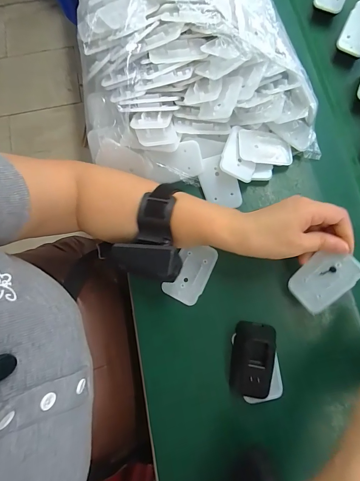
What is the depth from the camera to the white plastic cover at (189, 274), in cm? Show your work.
Edges: (206, 246), (175, 300)
Real size parallel to the image plane ≈ 7.2 cm
Size in the image = √((206 - 175)² + (300 - 246)²) = 62 px
Focal length ≈ 280 px
Distance from the camera = focal length · real size / size in the image = 280 · 7.2 / 62 = 32.5 cm
